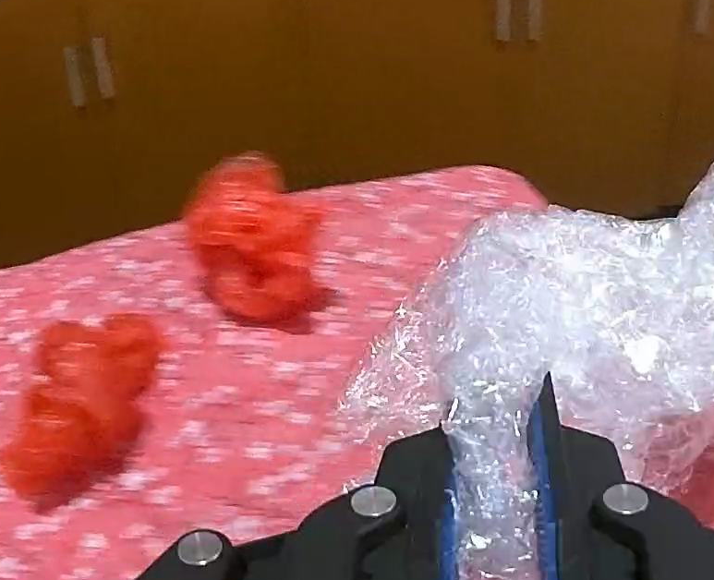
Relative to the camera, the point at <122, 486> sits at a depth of 25.3 cm.
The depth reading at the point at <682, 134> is 106.6 cm.
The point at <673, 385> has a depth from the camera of 11.2 cm.
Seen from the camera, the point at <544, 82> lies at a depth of 97.5 cm.
